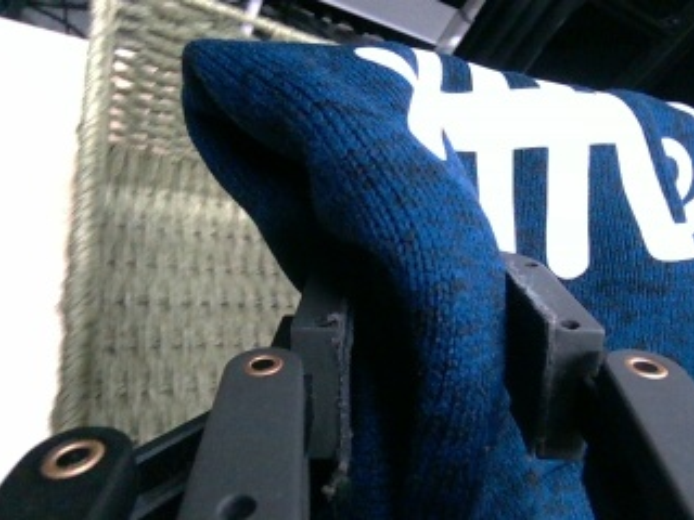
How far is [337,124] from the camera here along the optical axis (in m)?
0.083

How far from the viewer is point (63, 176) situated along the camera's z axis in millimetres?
297

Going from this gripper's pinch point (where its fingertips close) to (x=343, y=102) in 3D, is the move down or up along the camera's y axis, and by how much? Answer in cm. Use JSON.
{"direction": "up", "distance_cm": 3.6}

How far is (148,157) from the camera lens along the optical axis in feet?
1.073

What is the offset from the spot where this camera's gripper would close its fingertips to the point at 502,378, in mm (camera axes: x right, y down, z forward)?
(9, 13, -32)

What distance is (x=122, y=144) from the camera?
0.318 meters

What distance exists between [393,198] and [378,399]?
38mm

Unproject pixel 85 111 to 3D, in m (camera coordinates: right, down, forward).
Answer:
(-0.093, -0.053, 0.175)

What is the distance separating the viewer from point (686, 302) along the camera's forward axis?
0.449ft

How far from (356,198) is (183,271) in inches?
9.11

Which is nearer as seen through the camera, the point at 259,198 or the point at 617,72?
the point at 259,198

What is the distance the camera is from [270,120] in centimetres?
8.9

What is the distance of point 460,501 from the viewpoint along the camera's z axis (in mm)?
78

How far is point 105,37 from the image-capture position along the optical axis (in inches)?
8.19

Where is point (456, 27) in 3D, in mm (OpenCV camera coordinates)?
(431, -914, 1810)

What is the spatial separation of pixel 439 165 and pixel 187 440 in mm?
60

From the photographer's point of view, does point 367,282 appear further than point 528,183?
No

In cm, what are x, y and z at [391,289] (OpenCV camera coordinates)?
(0.8, 0.5, 8.2)

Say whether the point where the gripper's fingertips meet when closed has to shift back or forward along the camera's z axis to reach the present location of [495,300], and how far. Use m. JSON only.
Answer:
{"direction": "back", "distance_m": 0.032}

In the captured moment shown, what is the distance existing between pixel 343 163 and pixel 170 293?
222 mm

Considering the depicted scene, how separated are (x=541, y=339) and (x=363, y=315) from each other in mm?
33

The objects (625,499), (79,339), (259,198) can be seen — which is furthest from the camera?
(79,339)

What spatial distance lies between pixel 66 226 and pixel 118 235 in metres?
0.027

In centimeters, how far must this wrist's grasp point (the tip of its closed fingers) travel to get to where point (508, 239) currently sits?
3.5

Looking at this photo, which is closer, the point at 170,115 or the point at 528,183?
the point at 528,183

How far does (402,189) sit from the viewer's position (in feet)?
0.257

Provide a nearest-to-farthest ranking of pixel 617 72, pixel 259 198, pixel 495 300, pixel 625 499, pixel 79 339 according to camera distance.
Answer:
pixel 625 499 → pixel 495 300 → pixel 259 198 → pixel 79 339 → pixel 617 72
